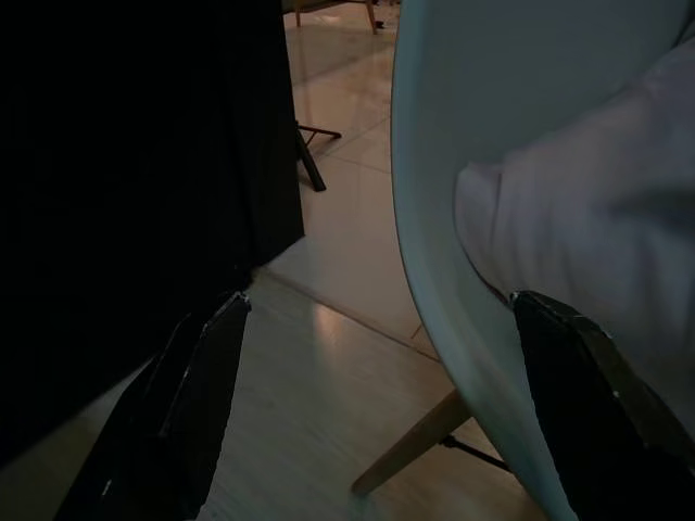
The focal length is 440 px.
| camera depth of the surface at x=553, y=229 | 19.8 cm |
| the surface at x=498, y=307 distance from lens | 20.6 cm |
| distance from camera to the surface at x=210, y=465 | 8.3 cm |
| far object the surface at x=178, y=416 vs the surface at x=539, y=135 | The surface at x=539, y=135 |
| larger camera distance the surface at x=451, y=223 or the surface at x=260, y=265 | The surface at x=260, y=265 |
